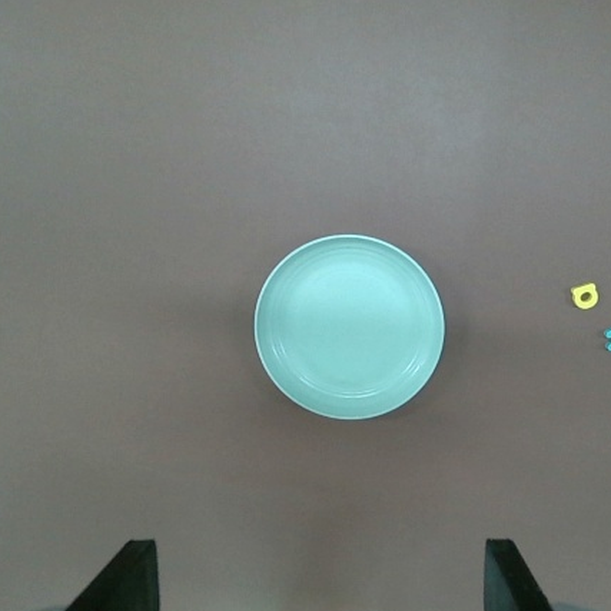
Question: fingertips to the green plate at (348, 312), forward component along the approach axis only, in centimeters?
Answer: 44 centimeters

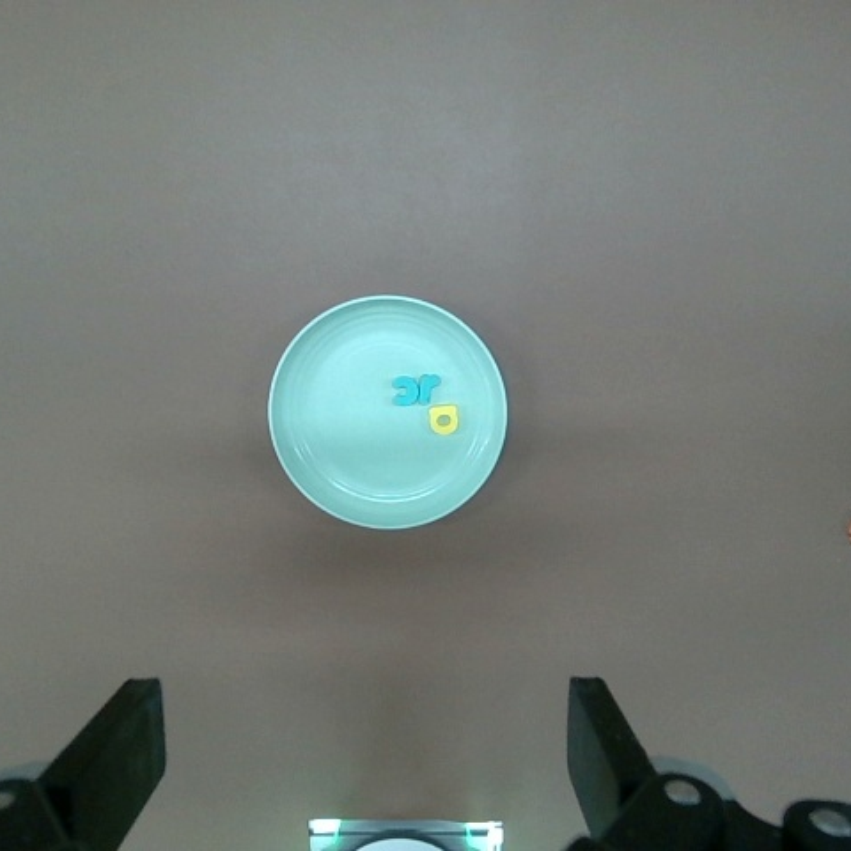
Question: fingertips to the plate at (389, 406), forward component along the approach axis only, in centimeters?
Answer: 43 centimeters

